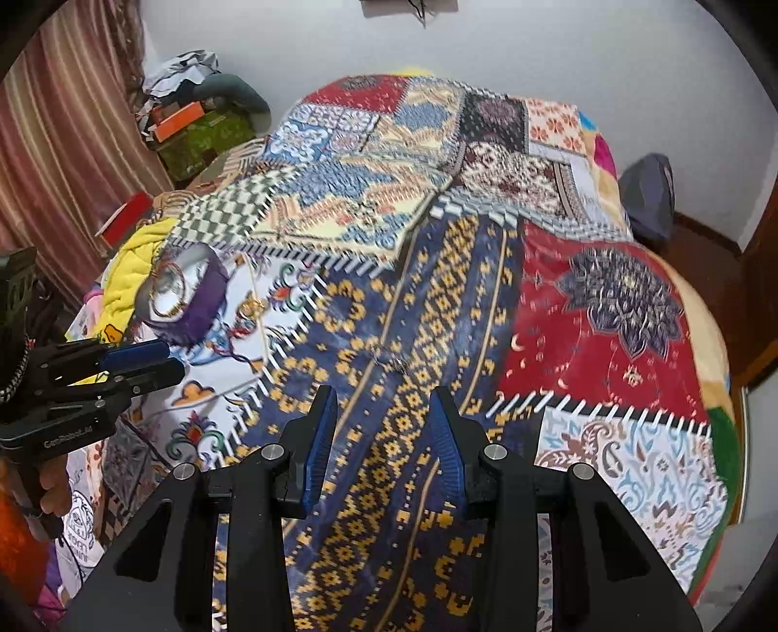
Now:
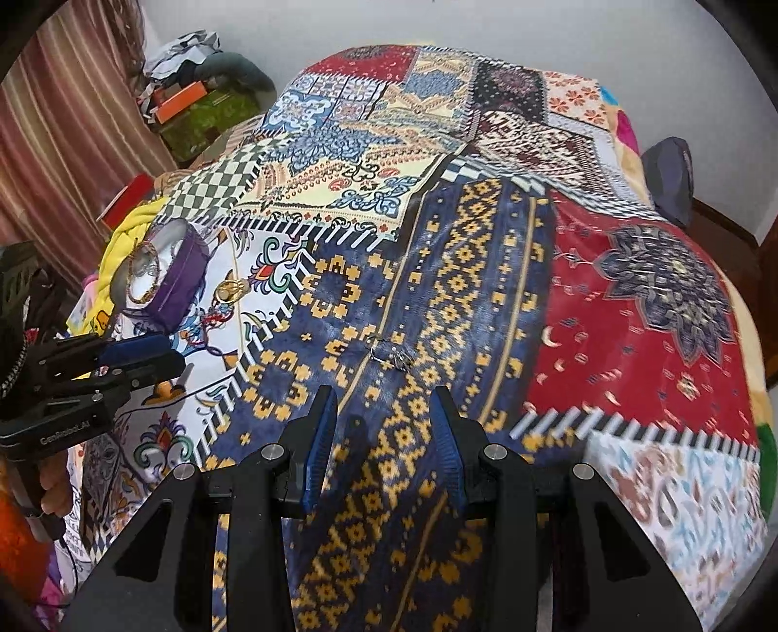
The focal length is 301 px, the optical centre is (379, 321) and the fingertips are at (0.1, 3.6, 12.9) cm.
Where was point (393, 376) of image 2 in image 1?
[393, 376]
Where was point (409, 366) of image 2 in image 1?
[405, 368]
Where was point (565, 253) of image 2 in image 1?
[531, 275]
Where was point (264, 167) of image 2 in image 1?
[276, 200]
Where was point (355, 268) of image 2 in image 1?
[360, 292]
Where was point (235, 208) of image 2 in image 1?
[251, 236]
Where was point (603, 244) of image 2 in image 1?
[563, 267]
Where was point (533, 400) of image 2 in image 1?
[502, 389]
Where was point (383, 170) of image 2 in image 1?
[382, 208]
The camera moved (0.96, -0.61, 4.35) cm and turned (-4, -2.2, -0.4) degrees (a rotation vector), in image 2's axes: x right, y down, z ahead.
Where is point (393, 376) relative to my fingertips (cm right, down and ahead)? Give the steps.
Match in image 1: (393, 376)
Lens distortion: small
Without the rotation = (393, 376) rotated by (4, 2.2, 0.4) degrees = (404, 355)
Disparity in y = 355 - 376 = -21 px
Pixels from centre = 355 - 321 = 34 px
Depth = (focal length * move down - pixels from centre * move ahead) / disparity = (301 * (-0.61) - 34 * 4.35) / (-21) = (-183.61 - 147.9) / (-21) = -331.51 / (-21) = 15.8 cm
Right of the camera = (x - centre x) * depth / focal length = (393 - 379) * 15.8 / 301 = 0.7 cm
Down from the camera = (y - centre y) * depth / focal length = (376 - 321) * 15.8 / 301 = 2.9 cm
Offset = (right, down, depth) - fingertips = (0.7, 2.9, 15.8) - (0.1, 3.6, 12.9) = (0.6, -0.7, 2.9) cm
Between the fingers? no
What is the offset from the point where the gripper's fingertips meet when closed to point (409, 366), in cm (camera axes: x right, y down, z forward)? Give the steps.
Match in image 1: (405, 368)
Lens distortion: small
Without the rotation = (405, 368) rotated by (4, 2.2, 0.4) degrees = (416, 347)
Disparity in y = 347 - 366 = -19 px
Pixels from centre = 347 - 321 = 26 px
Depth = (focal length * move down - pixels from centre * move ahead) / disparity = (301 * (-0.61) - 26 * 4.35) / (-19) = (-183.61 - 113.1) / (-19) = -296.71 / (-19) = 15.6 cm
Right of the camera = (x - centre x) * depth / focal length = (409 - 379) * 15.6 / 301 = 1.6 cm
Down from the camera = (y - centre y) * depth / focal length = (366 - 321) * 15.6 / 301 = 2.3 cm
Offset = (right, down, depth) - fingertips = (1.6, 2.3, 15.6) - (0.1, 3.6, 12.9) = (1.5, -1.3, 2.7) cm
Between the fingers? no
